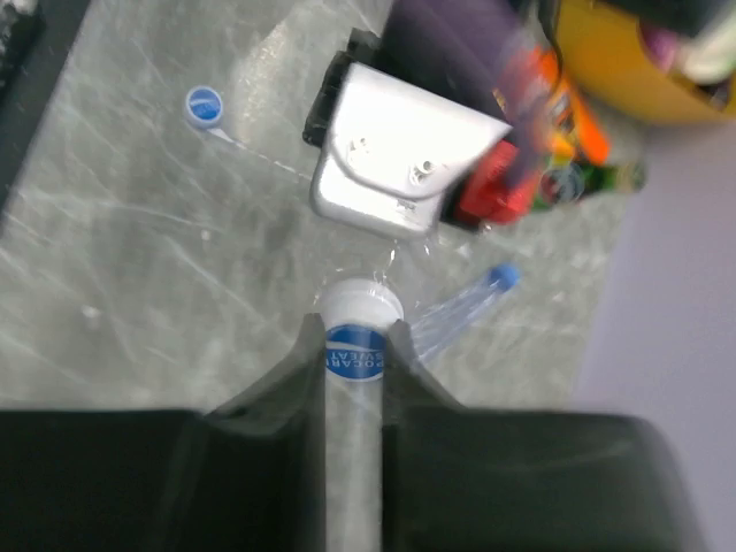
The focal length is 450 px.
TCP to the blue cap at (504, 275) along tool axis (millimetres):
269
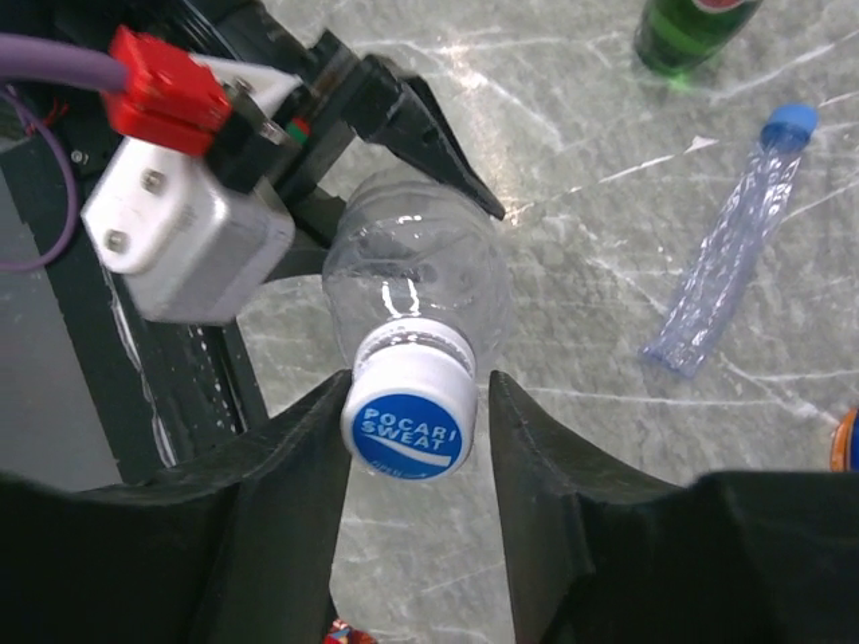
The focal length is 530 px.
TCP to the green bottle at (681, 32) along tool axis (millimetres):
302
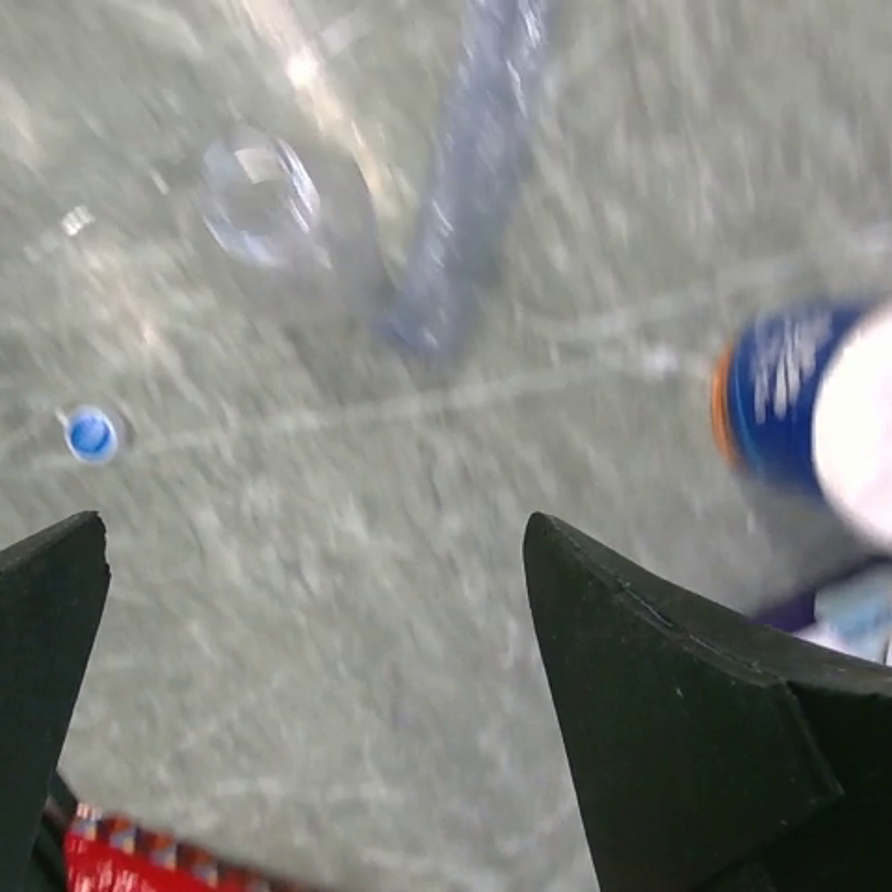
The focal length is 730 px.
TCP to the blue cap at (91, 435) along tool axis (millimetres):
189
